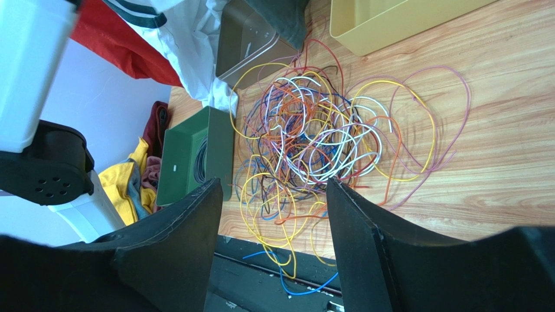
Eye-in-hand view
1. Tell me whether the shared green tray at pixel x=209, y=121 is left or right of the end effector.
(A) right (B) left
(B) left
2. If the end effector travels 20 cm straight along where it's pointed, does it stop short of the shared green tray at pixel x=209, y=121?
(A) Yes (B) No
(A) Yes
